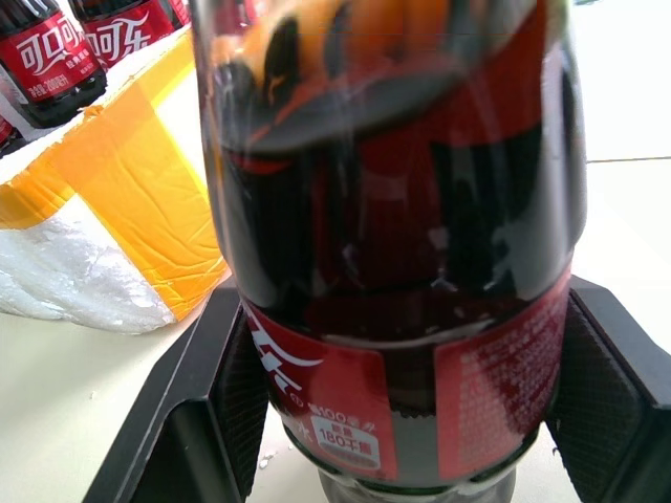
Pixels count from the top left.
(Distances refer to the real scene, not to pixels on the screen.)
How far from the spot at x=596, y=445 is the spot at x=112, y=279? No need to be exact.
About 164 millimeters.
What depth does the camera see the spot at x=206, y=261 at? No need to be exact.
About 198 millimeters.
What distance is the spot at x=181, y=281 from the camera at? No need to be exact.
About 186 millimeters.
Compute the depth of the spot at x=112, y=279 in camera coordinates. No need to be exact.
About 164 millimeters.
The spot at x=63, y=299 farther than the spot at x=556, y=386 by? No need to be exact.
About 111 millimeters.
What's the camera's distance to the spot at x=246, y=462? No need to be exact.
About 69 millimeters.
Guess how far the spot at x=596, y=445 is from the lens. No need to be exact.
About 62 millimeters.
